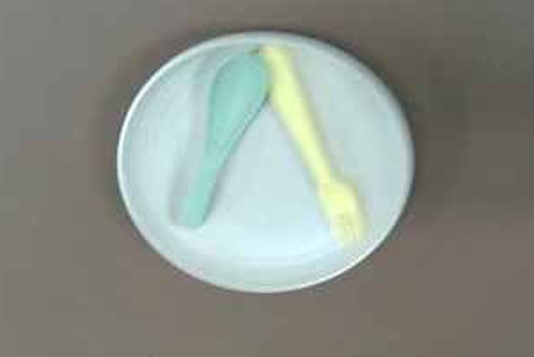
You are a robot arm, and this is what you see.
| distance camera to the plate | 524 mm |
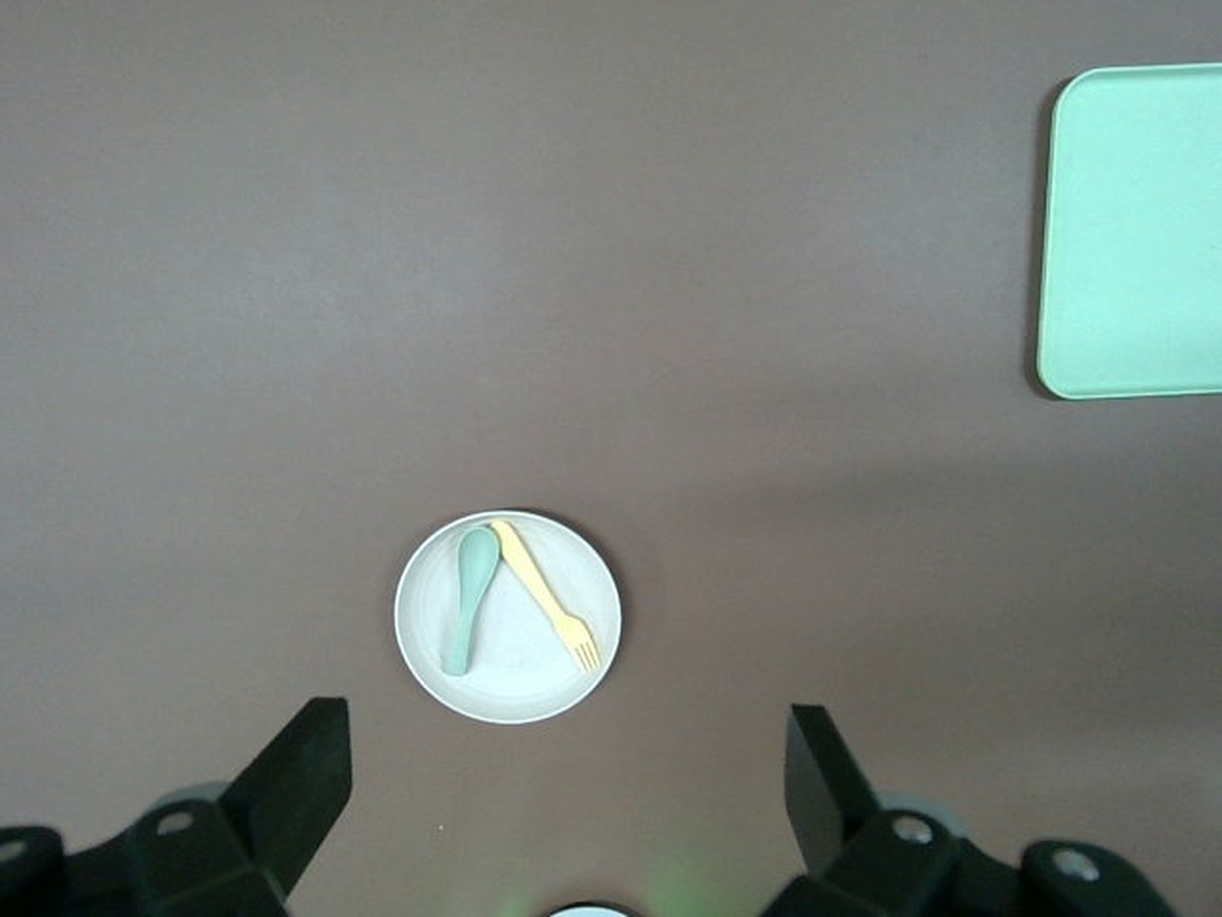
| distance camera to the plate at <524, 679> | 681 mm |
